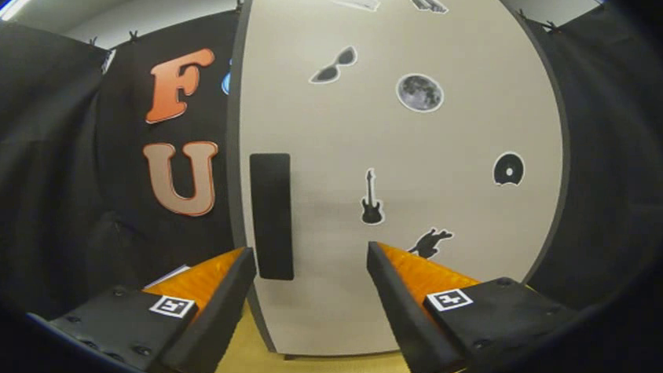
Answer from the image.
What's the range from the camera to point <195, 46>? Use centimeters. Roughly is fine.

71

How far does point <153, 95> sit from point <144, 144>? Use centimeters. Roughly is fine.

22

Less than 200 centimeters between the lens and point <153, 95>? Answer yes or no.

yes

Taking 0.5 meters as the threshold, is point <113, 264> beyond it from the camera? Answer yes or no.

yes

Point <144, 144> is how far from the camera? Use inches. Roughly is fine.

30

